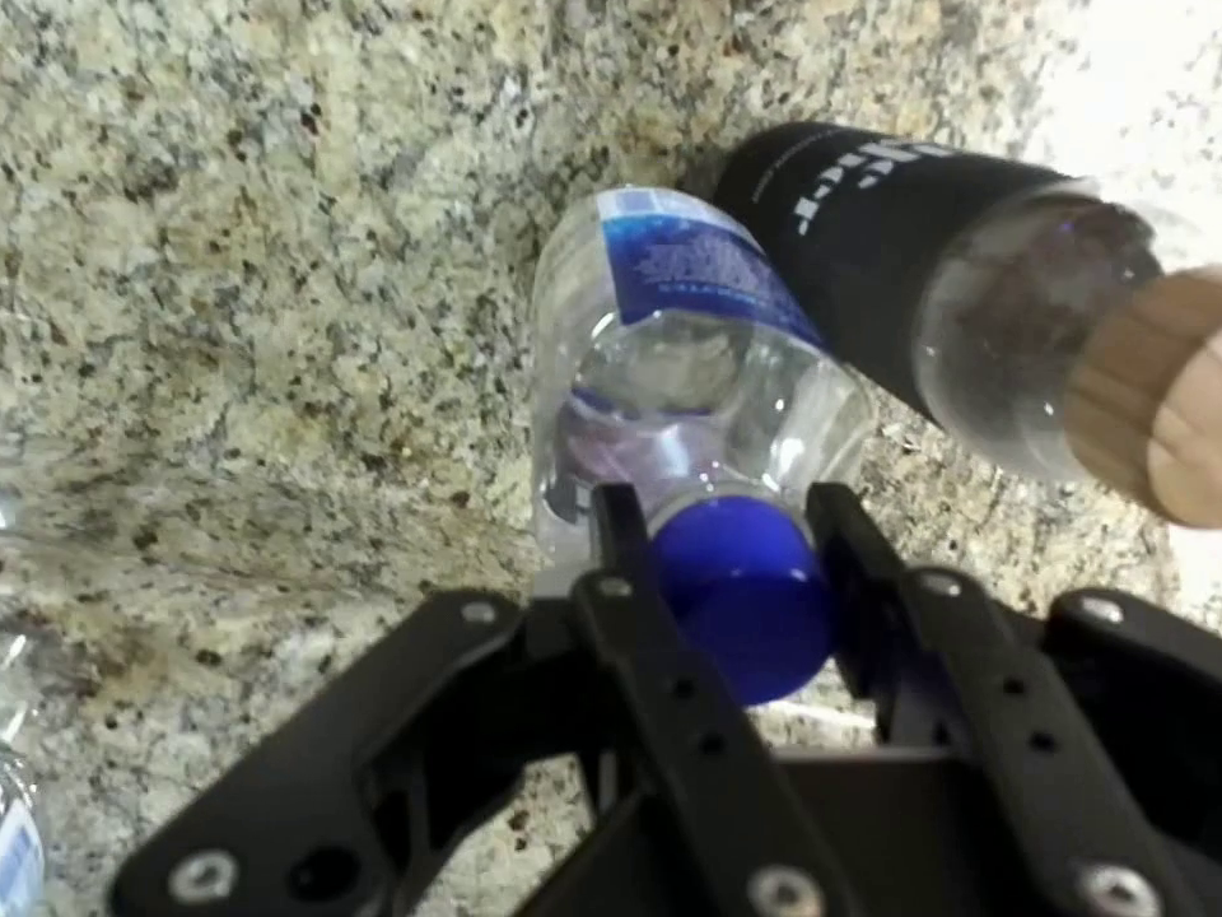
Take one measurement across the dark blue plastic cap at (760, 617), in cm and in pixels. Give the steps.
True size ≈ 3.3 cm
Edges: (703, 502), (796, 689)
Size in the image = √((796 − 703)² + (689 − 502)²) = 209 px
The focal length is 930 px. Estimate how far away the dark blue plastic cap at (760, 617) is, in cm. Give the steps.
Distance from the camera = focal length × true size ÷ size in the image = 930 × 3.3 ÷ 209 = 14.7 cm
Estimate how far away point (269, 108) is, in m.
0.330
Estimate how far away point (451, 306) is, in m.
0.371
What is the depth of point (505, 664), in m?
0.116
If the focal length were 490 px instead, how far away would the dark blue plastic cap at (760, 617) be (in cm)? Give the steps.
Distance from the camera = focal length × true size ÷ size in the image = 490 × 3.3 ÷ 209 = 7.7 cm
